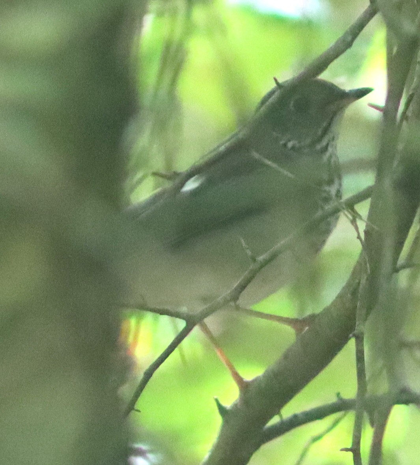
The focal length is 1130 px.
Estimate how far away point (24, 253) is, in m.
0.334
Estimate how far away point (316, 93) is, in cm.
58.3
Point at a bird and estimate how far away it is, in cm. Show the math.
Pixel: (243, 203)
Opposite edges: (143, 303), (363, 87)
Size in pixels = sqrt((363 - 143)**2 + (303 - 87)**2) = 308 px
Real size ~ 14.3 cm
Distance from the camera = focal length * real size / size in pixels = 1130 * 14.3 / 308 = 52.5 cm
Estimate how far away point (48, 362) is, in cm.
33.4
